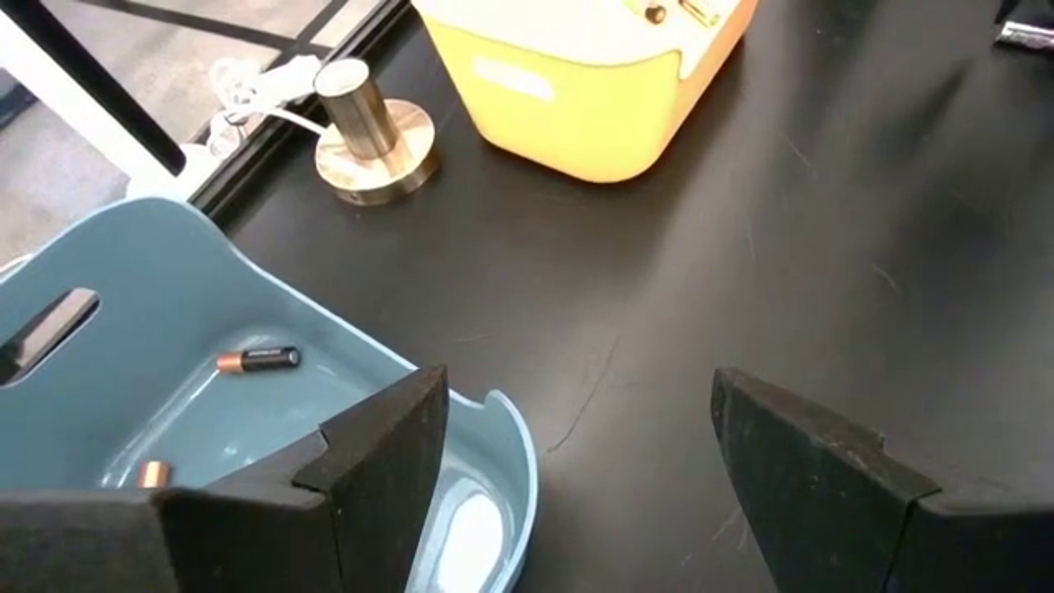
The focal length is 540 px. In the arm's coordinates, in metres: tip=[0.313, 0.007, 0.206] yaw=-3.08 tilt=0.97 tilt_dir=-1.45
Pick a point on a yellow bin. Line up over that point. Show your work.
Yellow bin: at (580, 76)
Spot straight below the gripper: (593, 568)
Error right in the image ~ 0.012 m (measured in the arm's xy plane; from this camera angle, the point appears left of the landing spot)
Error up in the image ~ 0.259 m
Image right, in the arm's axes = (cos(yaw), sin(yaw)) = (cos(-3.08), sin(-3.08)) = (-0.998, -0.062)
Image up, in the arm's axes = (-sin(yaw), cos(yaw)) = (0.062, -0.998)
Move = error right * image right + error up * image up = 0.012 * (-0.998, -0.062) + 0.259 * (0.062, -0.998) = (0.004, -0.259) m
Goal = tip + move = (0.313, 0.007) + (0.004, -0.259) = (0.317, -0.252) m
Length of the move = sqrt(0.004**2 + (-0.259)**2) = 0.259 m
Lined up already (within 0.02 m)? 0.259 >= 0.02, so no
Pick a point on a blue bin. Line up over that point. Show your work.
Blue bin: at (122, 402)
Spot straight below the gripper: (593, 568)
Error right in the image ~ -0.287 m
Error up in the image ~ 0.093 m
Image right, in the arm's axes = (cos(yaw), sin(yaw)) = (cos(-3.08), sin(-3.08)) = (-0.998, -0.062)
Image up, in the arm's axes = (-sin(yaw), cos(yaw)) = (0.062, -0.998)
Move = error right * image right + error up * image up = -0.287 * (-0.998, -0.062) + 0.093 * (0.062, -0.998) = (0.292, -0.075) m
Goal = tip + move = (0.313, 0.007) + (0.292, -0.075) = (0.605, -0.068) m
Length of the move = sqrt(0.292**2 + (-0.075)**2) = 0.301 m
Lined up already (within 0.02 m)? 0.301 >= 0.02, so no
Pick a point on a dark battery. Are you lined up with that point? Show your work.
Dark battery: at (269, 359)
Spot straight below the gripper: (593, 568)
Error right in the image ~ -0.206 m
Error up in the image ~ 0.127 m
Image right, in the arm's axes = (cos(yaw), sin(yaw)) = (cos(-3.08), sin(-3.08)) = (-0.998, -0.062)
Image up, in the arm's axes = (-sin(yaw), cos(yaw)) = (0.062, -0.998)
Move = error right * image right + error up * image up = -0.206 * (-0.998, -0.062) + 0.127 * (0.062, -0.998) = (0.213, -0.114) m
Goal = tip + move = (0.313, 0.007) + (0.213, -0.114) = (0.526, -0.107) m
Length of the move = sqrt(0.213**2 + (-0.114)**2) = 0.242 m
Lined up (within 0.02 m)? 0.242 >= 0.02, so no
